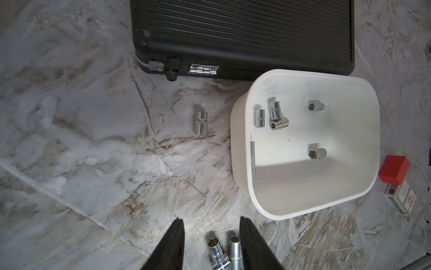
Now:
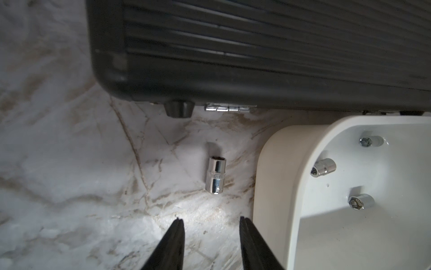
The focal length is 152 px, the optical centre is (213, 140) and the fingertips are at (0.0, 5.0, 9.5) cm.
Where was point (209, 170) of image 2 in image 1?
[197, 119]
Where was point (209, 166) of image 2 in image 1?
[196, 117]
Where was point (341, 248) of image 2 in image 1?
[304, 187]
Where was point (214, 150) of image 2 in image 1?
[199, 109]
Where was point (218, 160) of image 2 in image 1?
[202, 112]
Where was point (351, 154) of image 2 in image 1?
[304, 117]
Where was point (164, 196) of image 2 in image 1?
[166, 140]
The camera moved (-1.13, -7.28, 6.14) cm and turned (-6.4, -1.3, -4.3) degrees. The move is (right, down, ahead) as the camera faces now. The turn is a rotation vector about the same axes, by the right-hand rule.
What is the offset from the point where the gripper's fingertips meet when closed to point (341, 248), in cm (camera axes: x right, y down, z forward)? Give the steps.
Match in image 1: (304, 187)
Lens distortion: small
Corrected for the turn = (304, 187) rotated by (6.4, 1.3, 4.3) degrees = (303, 176)
Shift in y = 176 - 248 = -72 px
Pixels from centre = 176 - 140 = 36 px
Depth = (focal length * move down - pixels from centre * move ahead) / shift = (152 * (-7.28) - 36 * 6.14) / (-72) = (-1106.56 - 221.04) / (-72) = -1327.6 / (-72) = 18.4 cm
Right of the camera ~ 15.7 cm
Down from the camera ~ 12.2 cm
Offset = (right, down, depth) - fingertips = (15.7, 12.2, 18.4) - (0.0, 5.0, 9.5) = (15.7, 7.2, 8.9) cm
Between the fingers? no
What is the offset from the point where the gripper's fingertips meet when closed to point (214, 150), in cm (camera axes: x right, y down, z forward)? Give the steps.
Match in image 1: (199, 109)
Lens distortion: small
Corrected for the turn = (199, 109) rotated by (6.4, 1.3, 4.3) degrees = (205, 90)
Shift in y = 90 - 150 = -60 px
Pixels from centre = 90 - 140 = -50 px
Depth = (focal length * move down - pixels from centre * move ahead) / shift = (152 * (-7.28) - (-50) * 6.14) / (-60) = (-1106.56 - (-307)) / (-60) = -799.56 / (-60) = 13.3 cm
Right of the camera = (x - centre x) * depth / focal length = (214 - 213) * 13.3 / 152 = 0.1 cm
Down from the camera = (y - centre y) * depth / focal length = (150 - 140) * 13.3 / 152 = 0.9 cm
Offset = (right, down, depth) - fingertips = (0.1, 0.9, 13.3) - (0.0, 5.0, 9.5) = (0.1, -4.1, 3.8) cm
Between the fingers? no
